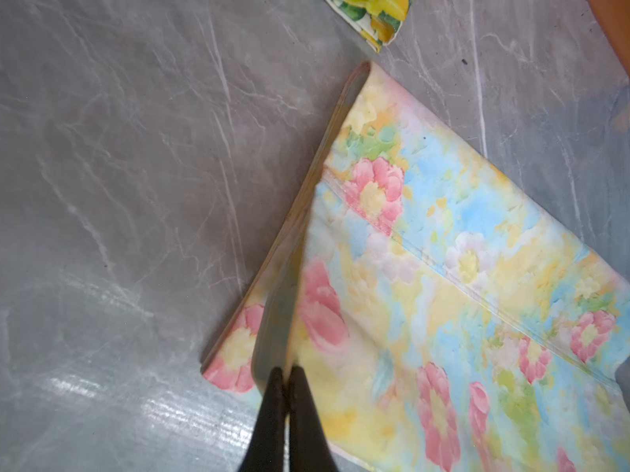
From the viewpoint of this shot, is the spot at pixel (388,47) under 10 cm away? no
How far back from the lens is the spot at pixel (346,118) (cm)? ~15.3 cm
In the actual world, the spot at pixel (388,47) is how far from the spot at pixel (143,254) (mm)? ~195 mm
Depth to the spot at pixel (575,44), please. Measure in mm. ~274 mm
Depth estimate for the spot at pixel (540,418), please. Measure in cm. ~24.5 cm
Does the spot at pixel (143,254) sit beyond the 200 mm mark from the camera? no
